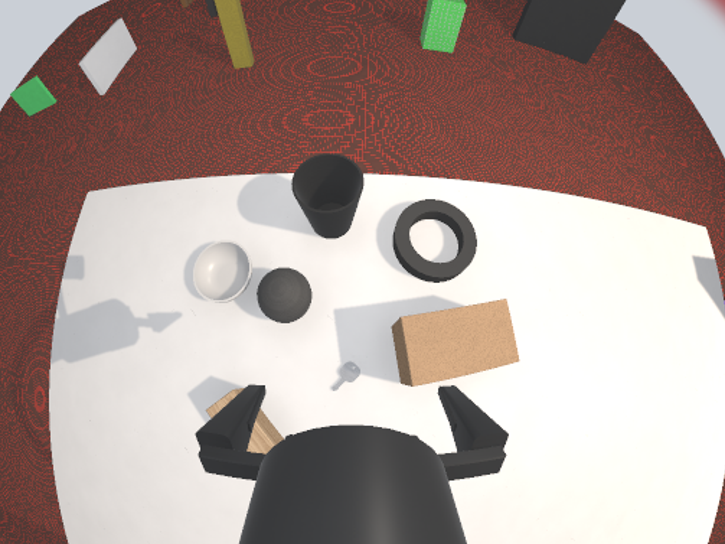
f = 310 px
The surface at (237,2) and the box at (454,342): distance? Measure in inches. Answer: approx 67.2 in
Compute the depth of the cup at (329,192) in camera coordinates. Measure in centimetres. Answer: Roughly 41.8 cm from the viewpoint.
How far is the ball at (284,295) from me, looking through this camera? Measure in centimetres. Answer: It's 33.3 cm away.
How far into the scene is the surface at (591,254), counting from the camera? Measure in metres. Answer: Around 0.441 m.
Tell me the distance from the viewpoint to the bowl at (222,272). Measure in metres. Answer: That's 0.401 m.
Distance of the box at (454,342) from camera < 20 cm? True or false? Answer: False.
